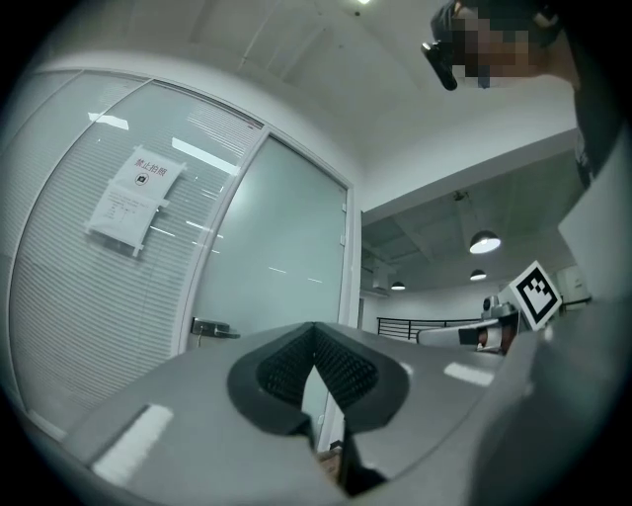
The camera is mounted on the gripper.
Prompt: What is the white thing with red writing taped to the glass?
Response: A paper no-photography sign

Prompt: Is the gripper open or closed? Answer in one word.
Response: Closed

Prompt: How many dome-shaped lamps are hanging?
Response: There are three hanging dome-shaped lamps.

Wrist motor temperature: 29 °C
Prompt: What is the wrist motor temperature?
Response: 29 °C

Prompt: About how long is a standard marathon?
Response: About 42.2 kilometres

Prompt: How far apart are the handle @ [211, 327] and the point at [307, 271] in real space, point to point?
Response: 0.552 m

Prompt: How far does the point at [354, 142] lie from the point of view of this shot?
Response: 1.590 m

